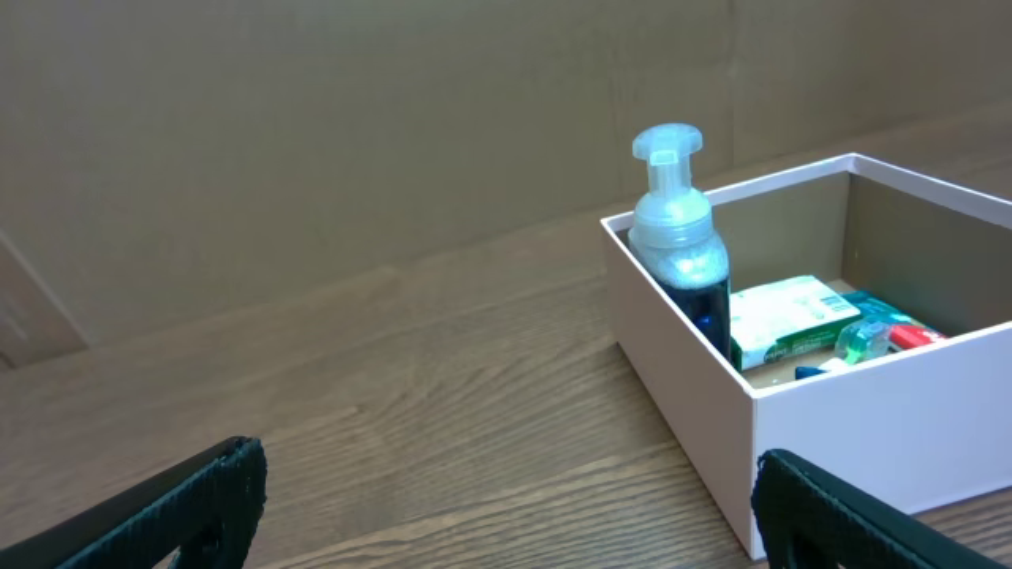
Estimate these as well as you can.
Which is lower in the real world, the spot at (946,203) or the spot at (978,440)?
The spot at (978,440) is lower.
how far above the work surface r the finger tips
I'd estimate 17.2 cm.
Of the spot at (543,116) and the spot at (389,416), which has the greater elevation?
The spot at (543,116) is higher.
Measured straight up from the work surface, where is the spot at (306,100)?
It's 19.9 cm up.
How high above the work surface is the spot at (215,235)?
It's 9.3 cm up.
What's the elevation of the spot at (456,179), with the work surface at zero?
It's 8.0 cm up.
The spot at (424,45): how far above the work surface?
It's 22.0 cm up.
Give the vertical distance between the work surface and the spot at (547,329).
Its height is 0.0 cm.
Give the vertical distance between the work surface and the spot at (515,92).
It's 15.4 cm up.
